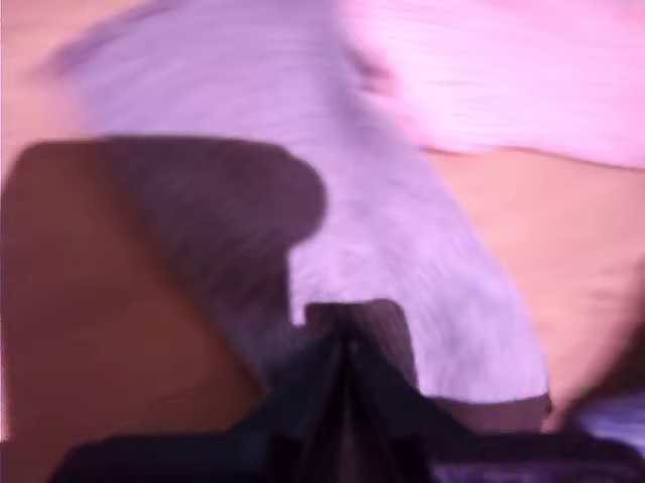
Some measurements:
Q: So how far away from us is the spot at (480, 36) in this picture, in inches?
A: 6.4
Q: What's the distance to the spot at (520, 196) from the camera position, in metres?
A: 0.155
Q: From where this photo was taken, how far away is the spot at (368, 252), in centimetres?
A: 13.3
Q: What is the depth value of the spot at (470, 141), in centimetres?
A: 15.2
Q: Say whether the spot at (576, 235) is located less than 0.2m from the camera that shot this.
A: yes
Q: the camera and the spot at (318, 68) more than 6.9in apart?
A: no
